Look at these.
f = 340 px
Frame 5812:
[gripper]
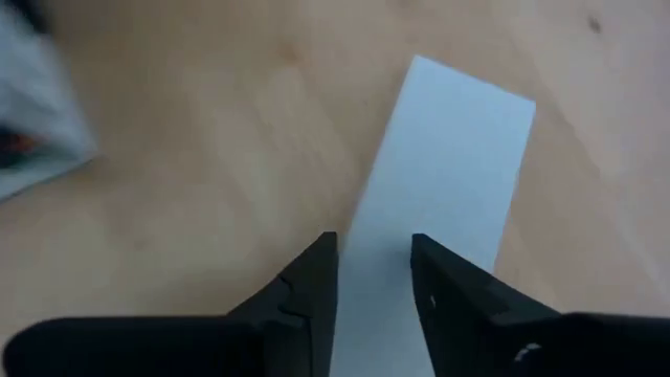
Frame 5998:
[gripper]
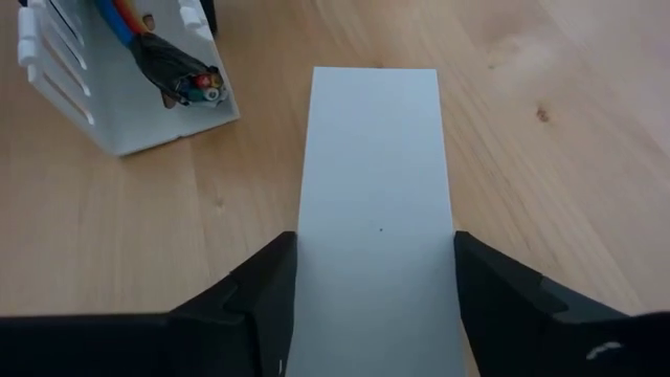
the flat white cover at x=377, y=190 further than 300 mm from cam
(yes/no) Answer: No.
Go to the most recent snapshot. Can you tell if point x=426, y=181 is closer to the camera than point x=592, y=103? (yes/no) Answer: Yes.
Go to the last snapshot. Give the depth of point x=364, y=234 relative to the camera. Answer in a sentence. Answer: Point x=364, y=234 is at a depth of 113 mm.
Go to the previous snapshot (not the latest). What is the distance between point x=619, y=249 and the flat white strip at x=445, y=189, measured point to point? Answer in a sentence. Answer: The straight-line distance between point x=619, y=249 and the flat white strip at x=445, y=189 is 76 mm.
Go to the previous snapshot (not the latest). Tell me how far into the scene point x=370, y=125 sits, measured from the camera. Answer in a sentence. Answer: From where the picture was taken, point x=370, y=125 is about 130 mm away.
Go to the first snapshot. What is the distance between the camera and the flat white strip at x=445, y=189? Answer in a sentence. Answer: The image puts the flat white strip at x=445, y=189 at a depth of 127 mm.
